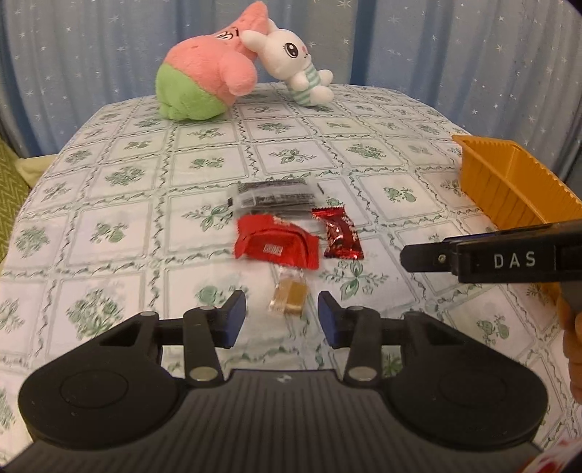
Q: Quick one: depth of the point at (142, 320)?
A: Roughly 84 mm
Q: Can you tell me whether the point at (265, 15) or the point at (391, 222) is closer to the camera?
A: The point at (391, 222)
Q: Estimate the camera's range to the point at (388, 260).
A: Roughly 214 mm
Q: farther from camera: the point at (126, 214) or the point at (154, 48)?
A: The point at (154, 48)
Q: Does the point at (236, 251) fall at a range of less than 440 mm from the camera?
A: Yes
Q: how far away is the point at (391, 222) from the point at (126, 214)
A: Roughly 255 mm
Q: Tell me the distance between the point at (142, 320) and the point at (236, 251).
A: Roughly 113 mm
